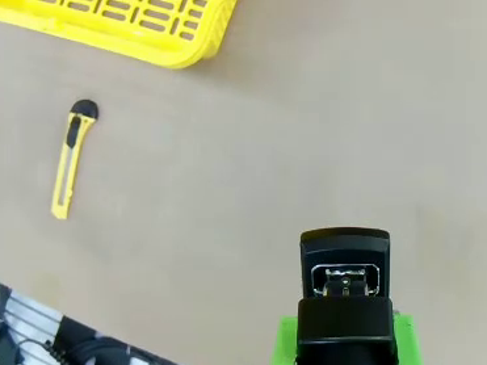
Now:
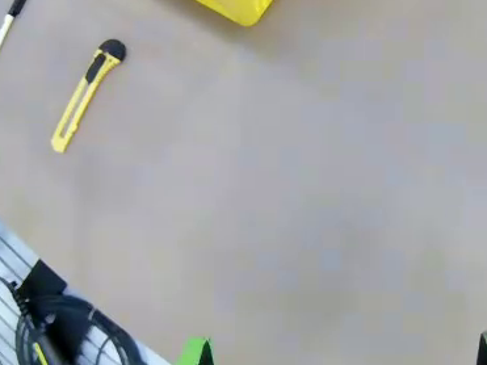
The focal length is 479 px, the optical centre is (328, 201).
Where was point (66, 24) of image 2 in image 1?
[29, 95]
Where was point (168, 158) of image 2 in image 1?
[167, 198]
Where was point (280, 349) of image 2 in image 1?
hidden
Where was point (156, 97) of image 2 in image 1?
[139, 145]
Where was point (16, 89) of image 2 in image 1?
out of view
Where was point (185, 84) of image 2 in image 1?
[163, 127]
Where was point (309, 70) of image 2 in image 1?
[276, 86]
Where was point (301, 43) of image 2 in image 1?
[262, 63]
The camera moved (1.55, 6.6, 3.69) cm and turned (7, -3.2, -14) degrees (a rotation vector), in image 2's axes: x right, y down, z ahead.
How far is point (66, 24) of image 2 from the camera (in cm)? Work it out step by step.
In image 1: (29, 95)
Lens distortion: too large to triangulate
Depth ~ 48.4 cm
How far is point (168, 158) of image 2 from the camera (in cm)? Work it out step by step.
In image 1: (167, 198)
Lens distortion: too large to triangulate
Depth ~ 48.9 cm
